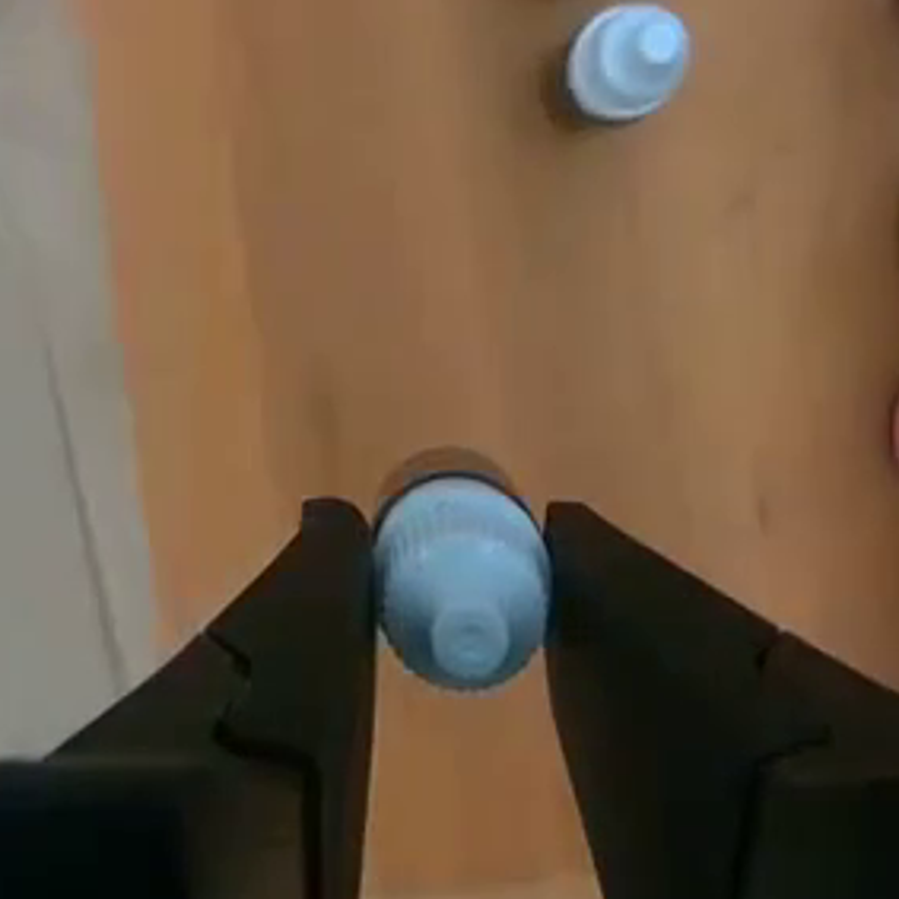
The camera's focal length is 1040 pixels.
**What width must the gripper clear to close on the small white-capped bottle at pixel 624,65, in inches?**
0.9 inches.

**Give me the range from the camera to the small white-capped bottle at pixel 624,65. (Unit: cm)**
16.2 centimeters.

